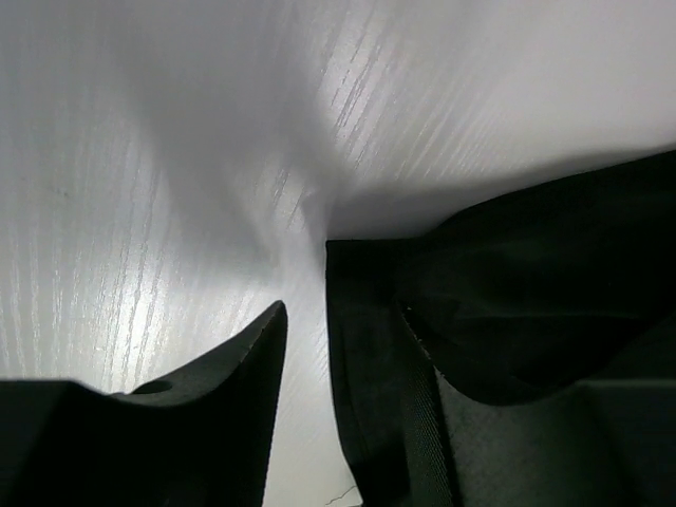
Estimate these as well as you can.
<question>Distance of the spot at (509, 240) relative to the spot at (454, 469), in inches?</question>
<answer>Straight line: 5 inches.</answer>
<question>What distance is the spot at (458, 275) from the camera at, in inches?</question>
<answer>Around 7 inches.</answer>
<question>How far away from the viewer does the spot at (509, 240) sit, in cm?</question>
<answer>Roughly 17 centimetres from the viewpoint.</answer>
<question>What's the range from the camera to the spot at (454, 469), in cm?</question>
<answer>About 6 centimetres from the camera.</answer>
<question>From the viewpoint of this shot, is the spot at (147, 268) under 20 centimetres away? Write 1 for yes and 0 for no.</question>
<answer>1</answer>
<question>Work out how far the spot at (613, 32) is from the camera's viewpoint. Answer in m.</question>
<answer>0.13 metres.</answer>
